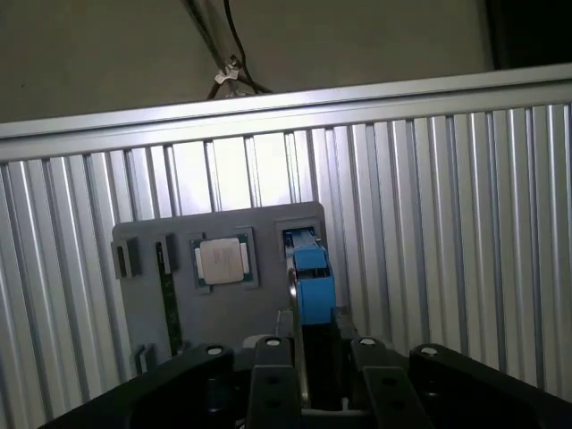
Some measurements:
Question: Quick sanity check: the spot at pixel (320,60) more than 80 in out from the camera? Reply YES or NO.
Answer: NO

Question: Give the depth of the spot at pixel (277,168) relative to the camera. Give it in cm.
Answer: 35 cm

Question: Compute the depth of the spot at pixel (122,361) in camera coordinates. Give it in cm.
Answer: 36 cm

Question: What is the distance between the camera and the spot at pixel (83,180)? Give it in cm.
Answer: 34 cm

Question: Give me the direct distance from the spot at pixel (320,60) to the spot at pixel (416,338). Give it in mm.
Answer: 974 mm

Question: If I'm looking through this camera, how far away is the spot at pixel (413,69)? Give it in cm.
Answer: 112 cm

